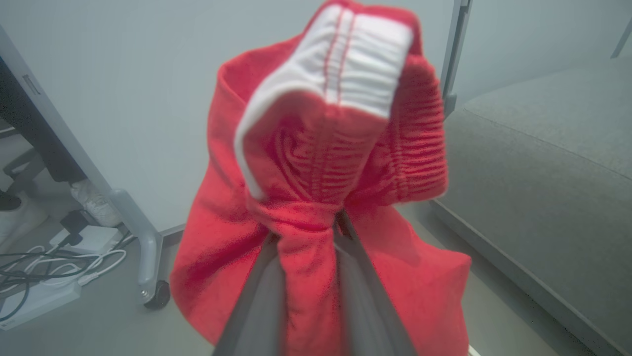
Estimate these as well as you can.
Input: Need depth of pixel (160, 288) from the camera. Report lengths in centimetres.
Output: 55.6 cm.
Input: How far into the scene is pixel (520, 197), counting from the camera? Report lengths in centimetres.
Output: 39.0 cm.
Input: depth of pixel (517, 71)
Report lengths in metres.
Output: 0.892 m.
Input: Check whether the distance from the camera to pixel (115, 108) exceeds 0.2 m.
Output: Yes.
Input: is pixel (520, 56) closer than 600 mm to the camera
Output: No.
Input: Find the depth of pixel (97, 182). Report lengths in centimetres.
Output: 51.7 cm.
